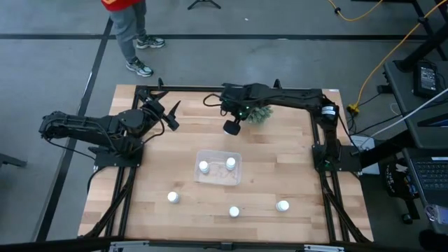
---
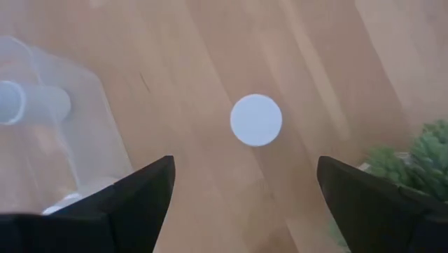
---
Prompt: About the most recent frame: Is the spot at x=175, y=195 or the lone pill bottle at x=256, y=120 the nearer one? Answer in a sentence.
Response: Between the spot at x=175, y=195 and the lone pill bottle at x=256, y=120, the lens is nearest to the lone pill bottle at x=256, y=120.

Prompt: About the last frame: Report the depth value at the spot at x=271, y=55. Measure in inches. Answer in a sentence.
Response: The camera sees the spot at x=271, y=55 at a depth of 8.4 inches.

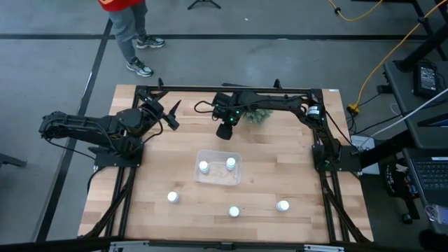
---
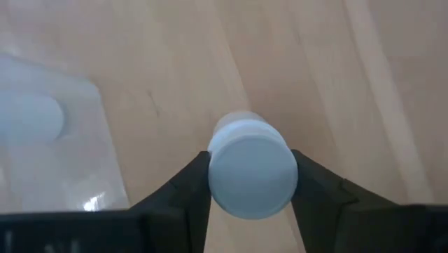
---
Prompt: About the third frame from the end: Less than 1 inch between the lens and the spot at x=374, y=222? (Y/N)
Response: N

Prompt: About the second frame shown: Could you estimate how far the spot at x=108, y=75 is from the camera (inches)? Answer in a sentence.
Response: Relative to the camera, the spot at x=108, y=75 sits at a depth of 9.4 inches.

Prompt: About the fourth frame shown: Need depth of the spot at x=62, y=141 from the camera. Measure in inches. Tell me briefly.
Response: The spot at x=62, y=141 sits 8.2 inches from the camera.

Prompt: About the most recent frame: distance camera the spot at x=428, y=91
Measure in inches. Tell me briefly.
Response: The spot at x=428, y=91 sits 5.5 inches from the camera.

